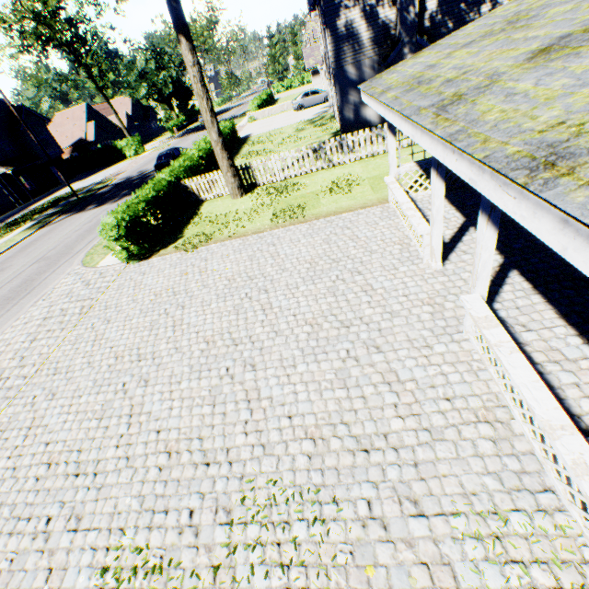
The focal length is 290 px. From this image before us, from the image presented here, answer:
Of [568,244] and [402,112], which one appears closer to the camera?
[568,244]

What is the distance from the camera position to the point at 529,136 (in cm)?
241

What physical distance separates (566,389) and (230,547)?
505cm

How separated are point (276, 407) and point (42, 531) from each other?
4.01 meters

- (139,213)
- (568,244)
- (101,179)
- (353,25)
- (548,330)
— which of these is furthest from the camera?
(101,179)

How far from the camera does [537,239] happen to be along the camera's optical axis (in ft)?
22.0

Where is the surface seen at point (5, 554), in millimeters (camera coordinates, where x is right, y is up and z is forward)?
(-4369, -3924, 4445)

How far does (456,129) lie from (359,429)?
4132 mm

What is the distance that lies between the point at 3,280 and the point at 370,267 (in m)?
17.8

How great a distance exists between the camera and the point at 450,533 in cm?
334

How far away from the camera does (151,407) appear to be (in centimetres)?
590

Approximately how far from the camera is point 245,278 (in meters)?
8.74

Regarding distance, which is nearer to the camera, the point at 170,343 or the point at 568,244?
the point at 568,244

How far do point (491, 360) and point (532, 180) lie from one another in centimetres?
338

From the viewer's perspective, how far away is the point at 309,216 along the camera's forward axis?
1090cm

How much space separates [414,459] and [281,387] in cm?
243

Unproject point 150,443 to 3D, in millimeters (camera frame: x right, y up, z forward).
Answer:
(-2577, -2659, 5270)

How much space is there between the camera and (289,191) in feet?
44.5

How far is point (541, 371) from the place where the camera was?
4.45 meters

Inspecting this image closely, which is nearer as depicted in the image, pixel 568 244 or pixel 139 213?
pixel 568 244

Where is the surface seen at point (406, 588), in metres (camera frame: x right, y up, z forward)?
(1.18, -3.10, 3.10)

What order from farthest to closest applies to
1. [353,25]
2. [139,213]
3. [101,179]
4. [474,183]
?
[101,179], [353,25], [139,213], [474,183]

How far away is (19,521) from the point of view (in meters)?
4.79
